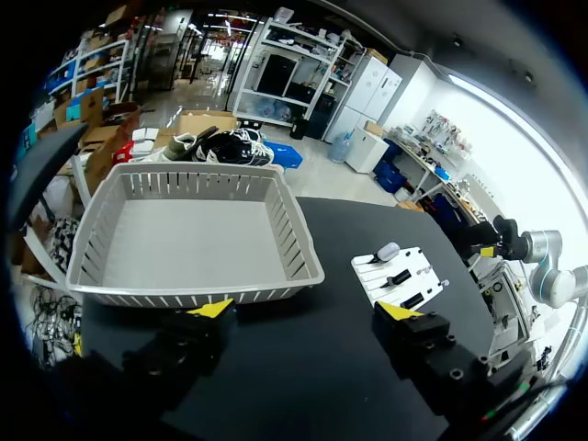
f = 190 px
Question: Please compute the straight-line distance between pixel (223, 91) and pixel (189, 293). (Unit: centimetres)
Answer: 468.7 centimetres

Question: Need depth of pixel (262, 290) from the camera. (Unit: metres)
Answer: 0.204 metres

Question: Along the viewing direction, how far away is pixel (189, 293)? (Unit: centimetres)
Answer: 15.9 centimetres

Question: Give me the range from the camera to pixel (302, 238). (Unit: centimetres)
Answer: 28.1 centimetres

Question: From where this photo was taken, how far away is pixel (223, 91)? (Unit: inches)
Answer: 124.3 inches

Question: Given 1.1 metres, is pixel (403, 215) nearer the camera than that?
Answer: yes

